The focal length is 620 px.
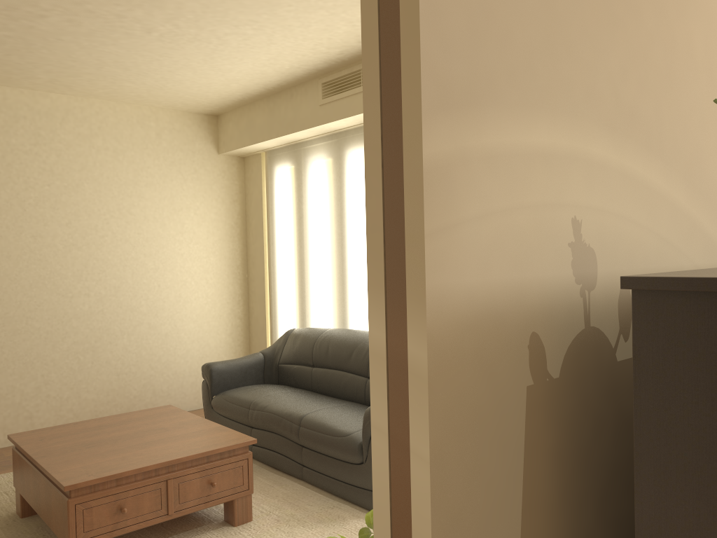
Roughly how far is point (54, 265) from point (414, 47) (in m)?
5.39

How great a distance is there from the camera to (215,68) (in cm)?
481

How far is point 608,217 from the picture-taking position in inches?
42.4

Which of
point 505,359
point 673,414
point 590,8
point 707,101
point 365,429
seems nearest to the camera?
point 673,414

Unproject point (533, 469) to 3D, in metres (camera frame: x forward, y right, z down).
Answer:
(0.93, 0.26, 0.30)

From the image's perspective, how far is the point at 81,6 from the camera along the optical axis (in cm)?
358

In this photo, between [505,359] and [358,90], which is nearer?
[505,359]

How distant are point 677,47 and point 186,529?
3366 millimetres

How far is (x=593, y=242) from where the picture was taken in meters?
1.04

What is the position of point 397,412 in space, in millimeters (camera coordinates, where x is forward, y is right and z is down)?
(825, 52, 191)

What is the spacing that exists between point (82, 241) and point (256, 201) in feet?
5.70

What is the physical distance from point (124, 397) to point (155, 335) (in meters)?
0.63

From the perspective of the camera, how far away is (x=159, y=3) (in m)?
3.57

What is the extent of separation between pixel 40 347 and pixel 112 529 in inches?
110

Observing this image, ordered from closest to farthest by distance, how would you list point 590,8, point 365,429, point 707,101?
point 590,8 → point 707,101 → point 365,429

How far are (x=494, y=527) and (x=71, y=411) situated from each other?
547cm

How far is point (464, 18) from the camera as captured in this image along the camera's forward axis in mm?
824

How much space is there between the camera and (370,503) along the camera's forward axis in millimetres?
3665

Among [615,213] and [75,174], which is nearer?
[615,213]

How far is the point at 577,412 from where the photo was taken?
101cm

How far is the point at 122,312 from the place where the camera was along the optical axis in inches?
228

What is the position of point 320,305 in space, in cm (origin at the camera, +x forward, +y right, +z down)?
(567, -35, 34)

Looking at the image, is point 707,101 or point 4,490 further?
point 4,490
